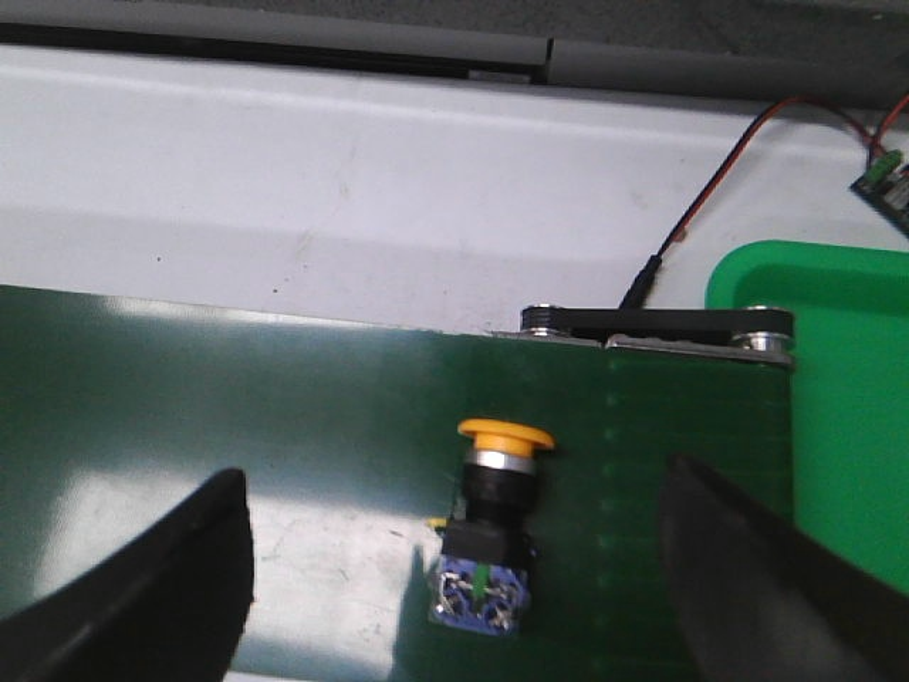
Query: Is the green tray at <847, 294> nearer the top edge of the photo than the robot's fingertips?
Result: Yes.
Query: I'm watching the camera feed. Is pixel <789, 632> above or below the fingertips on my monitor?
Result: In the 2D image, pixel <789, 632> is below the fingertips.
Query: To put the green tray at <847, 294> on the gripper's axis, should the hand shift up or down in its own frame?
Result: For pointing at the green tray at <847, 294>, the required vertical shift in gripper coordinates is down.
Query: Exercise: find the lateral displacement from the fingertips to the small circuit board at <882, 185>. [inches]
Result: Should be 9.1 inches right.
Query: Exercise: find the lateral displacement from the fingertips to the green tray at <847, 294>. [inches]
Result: Should be 7.8 inches right.
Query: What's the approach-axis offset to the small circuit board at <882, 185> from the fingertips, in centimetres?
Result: The small circuit board at <882, 185> is 29.3 centimetres ahead.
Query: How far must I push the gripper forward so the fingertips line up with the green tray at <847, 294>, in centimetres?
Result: 24.8 centimetres along the approach axis.
